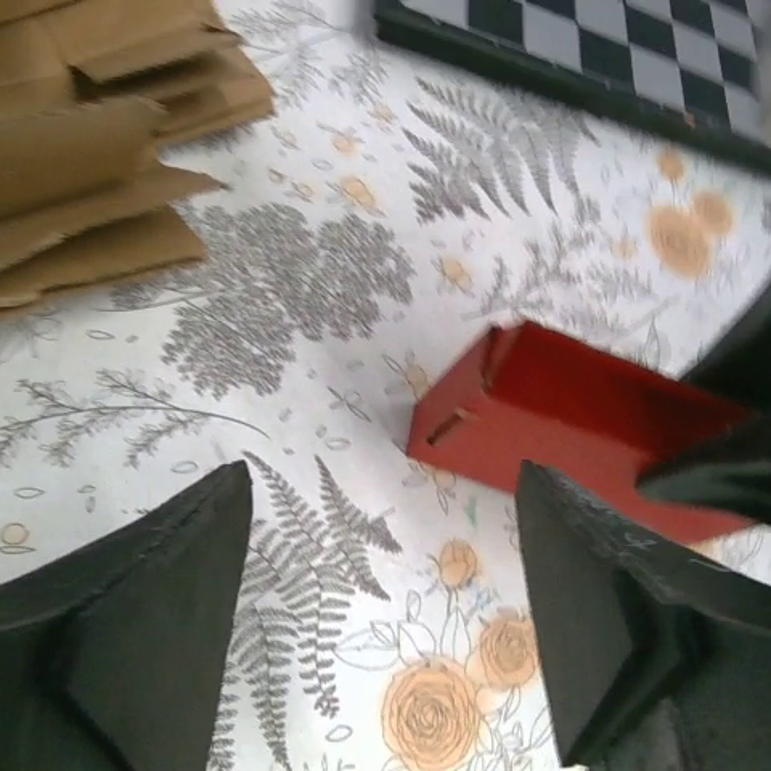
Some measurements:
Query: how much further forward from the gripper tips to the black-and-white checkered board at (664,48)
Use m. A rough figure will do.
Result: 0.35 m
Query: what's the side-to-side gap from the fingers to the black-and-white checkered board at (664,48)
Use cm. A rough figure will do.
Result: right 17 cm
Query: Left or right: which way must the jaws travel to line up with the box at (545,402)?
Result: right
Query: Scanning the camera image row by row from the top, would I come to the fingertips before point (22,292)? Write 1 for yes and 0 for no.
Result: 0
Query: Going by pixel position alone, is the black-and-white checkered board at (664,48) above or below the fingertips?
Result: above
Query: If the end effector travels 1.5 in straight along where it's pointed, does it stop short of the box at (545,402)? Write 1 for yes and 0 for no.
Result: 1
